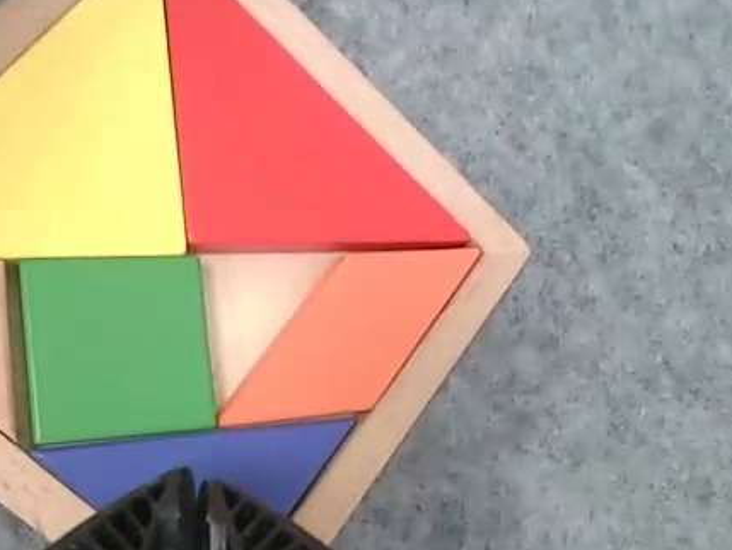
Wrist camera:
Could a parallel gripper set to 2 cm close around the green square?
Nope
